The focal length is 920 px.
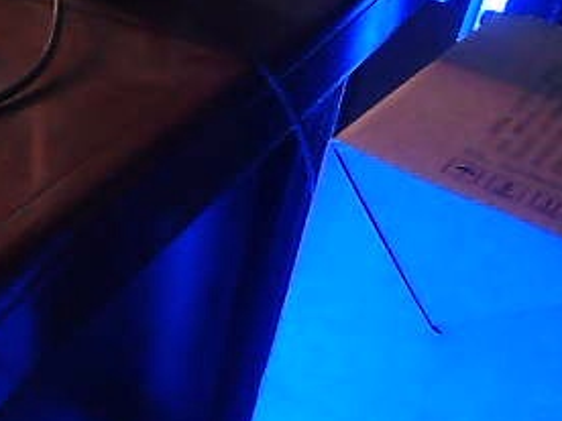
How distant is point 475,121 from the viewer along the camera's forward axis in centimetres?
34.8

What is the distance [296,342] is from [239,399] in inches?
22.28

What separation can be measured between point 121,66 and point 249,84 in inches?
2.29

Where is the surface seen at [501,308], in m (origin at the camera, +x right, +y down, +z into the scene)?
(0.071, 0.032, 0.314)

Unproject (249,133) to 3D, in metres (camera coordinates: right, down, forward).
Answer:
(-0.015, -0.035, 0.431)

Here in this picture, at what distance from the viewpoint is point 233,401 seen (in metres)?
0.92

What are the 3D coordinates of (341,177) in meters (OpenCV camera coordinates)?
(0.020, -0.011, 0.325)

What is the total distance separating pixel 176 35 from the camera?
1.445 ft

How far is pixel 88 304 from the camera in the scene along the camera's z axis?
0.33 metres

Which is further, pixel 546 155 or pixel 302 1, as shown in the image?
pixel 302 1

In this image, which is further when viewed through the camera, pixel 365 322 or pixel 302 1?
pixel 302 1

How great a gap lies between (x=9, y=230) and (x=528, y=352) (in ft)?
0.57

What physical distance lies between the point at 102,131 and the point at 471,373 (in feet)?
0.53

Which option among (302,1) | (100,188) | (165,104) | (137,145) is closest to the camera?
(100,188)

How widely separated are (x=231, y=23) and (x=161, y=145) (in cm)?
12.1

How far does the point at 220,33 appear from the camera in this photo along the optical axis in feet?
1.48

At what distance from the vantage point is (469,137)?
0.34m

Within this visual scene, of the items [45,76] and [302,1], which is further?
[302,1]

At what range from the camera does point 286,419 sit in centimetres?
38.4

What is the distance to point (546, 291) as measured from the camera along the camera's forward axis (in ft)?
1.00

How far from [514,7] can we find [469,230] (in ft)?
1.33

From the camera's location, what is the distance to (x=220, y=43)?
0.44 metres

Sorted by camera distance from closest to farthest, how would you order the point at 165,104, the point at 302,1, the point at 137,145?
the point at 137,145 < the point at 165,104 < the point at 302,1
